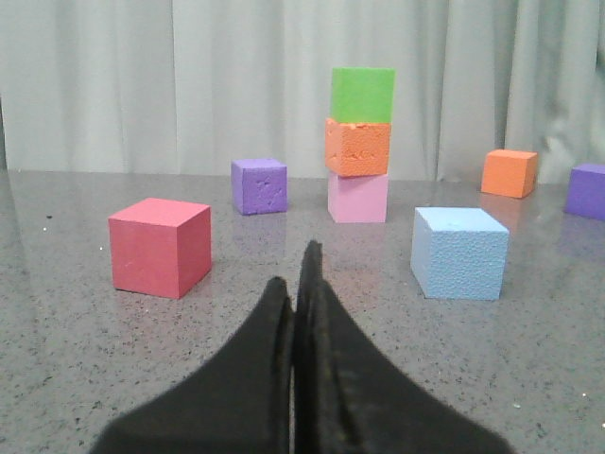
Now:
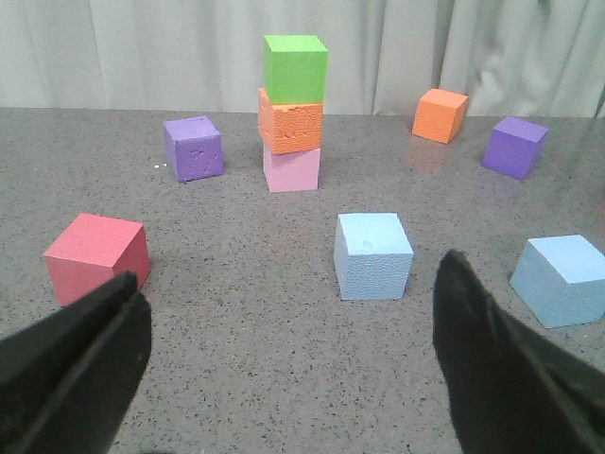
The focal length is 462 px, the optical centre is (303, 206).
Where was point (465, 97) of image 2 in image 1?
[535, 153]
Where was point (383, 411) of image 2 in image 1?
[497, 391]
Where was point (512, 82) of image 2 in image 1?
[582, 147]
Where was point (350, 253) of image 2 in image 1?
[433, 229]
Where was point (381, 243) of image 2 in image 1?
[469, 225]
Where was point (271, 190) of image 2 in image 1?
[337, 221]
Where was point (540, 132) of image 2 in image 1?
out of view
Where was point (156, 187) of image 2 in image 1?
[220, 217]
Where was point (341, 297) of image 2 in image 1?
[425, 295]
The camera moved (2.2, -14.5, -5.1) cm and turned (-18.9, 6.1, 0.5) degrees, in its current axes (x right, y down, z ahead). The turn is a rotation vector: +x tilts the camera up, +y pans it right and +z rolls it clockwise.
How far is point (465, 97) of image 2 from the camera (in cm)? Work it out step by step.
Same point in image 1: (535, 153)
Lens distortion: small
Corrected for the turn = (535, 153) rotated by (18.9, -6.1, -0.5) degrees = (494, -9)
Parallax in y = -9 - 97 = -106 px
Pixels from centre = -9 - 206 = -215 px
Depth = (focal length * move down - pixels from centre * move ahead) / parallax = (462 * (-14.5) - (-215) * (-5.1)) / (-106) = (-6699 - 1096.5) / (-106) = -7795.5 / (-106) = 73.5 cm
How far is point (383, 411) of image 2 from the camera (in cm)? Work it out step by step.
Same point in image 1: (497, 391)
Lens distortion: small
Corrected for the turn = (497, 391) rotated by (18.9, -6.1, -0.5) degrees = (431, 225)
Parallax in y = 225 - 411 = -186 px
Pixels from centre = 225 - 206 = 19 px
Depth = (focal length * move down - pixels from centre * move ahead) / parallax = (462 * (-14.5) - 19 * (-5.1)) / (-186) = (-6699 - (-96.9)) / (-186) = -6602.1 / (-186) = 35.5 cm
